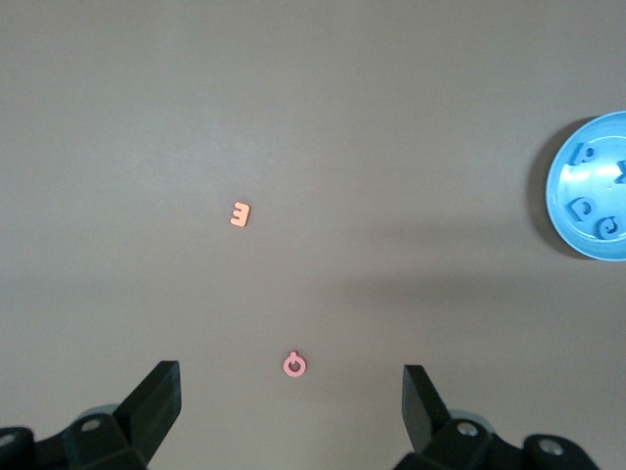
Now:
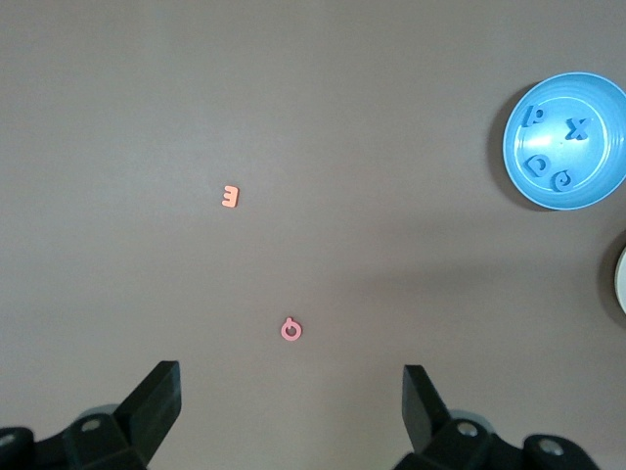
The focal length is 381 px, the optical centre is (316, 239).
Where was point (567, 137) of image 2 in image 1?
[617, 181]
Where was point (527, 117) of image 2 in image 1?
[576, 155]
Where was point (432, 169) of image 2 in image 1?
[465, 203]
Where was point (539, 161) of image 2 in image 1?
[584, 204]
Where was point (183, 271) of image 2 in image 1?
[181, 291]
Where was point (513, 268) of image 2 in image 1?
[543, 318]
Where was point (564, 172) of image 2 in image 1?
[611, 219]
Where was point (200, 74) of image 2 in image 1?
[218, 78]
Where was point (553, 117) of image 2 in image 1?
[603, 158]
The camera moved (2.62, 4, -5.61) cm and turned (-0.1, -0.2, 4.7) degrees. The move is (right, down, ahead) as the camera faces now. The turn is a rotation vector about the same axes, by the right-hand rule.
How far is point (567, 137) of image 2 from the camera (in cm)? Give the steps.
In image 1: (617, 181)
Lens distortion: small
With the camera's turn undone = (617, 181) rotated by (0.1, 0.2, -4.7) degrees = (613, 156)
Shift in x = 613 - 567 = 46 px
Pixels from centre = 613 - 316 = 297 px
Depth = (focal length * move right - pixels from centre * move ahead) / shift = (381 * 2.62 - 297 * (-5.61)) / 46 = (998.22 - (-1666.17)) / 46 = 2664.39 / 46 = 57.9 cm
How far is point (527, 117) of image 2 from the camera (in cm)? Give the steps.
In image 1: (576, 155)
Lens distortion: small
With the camera's turn undone = (576, 155) rotated by (0.1, 0.2, -4.7) degrees = (570, 133)
Shift in x = 570 - 527 = 43 px
Pixels from centre = 570 - 316 = 254 px
Depth = (focal length * move right - pixels from centre * move ahead) / shift = (381 * 2.62 - 254 * (-5.61)) / 43 = (998.22 - (-1424.94)) / 43 = 2423.16 / 43 = 56.4 cm
